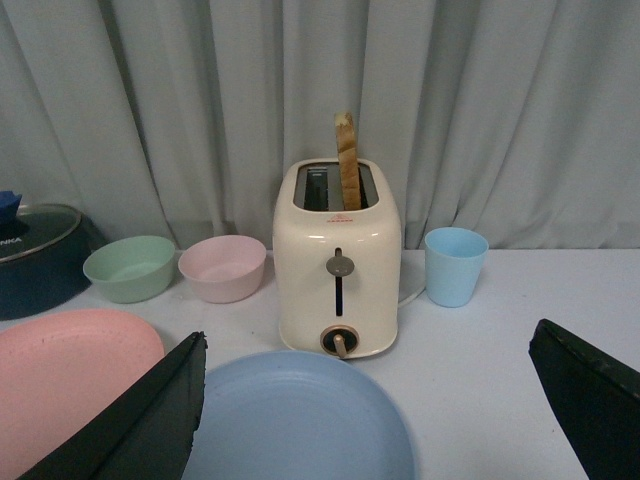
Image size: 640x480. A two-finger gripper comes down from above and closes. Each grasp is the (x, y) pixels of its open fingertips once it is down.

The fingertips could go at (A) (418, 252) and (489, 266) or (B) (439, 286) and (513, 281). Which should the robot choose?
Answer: A

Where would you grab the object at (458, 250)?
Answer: [[416, 254], [490, 268]]

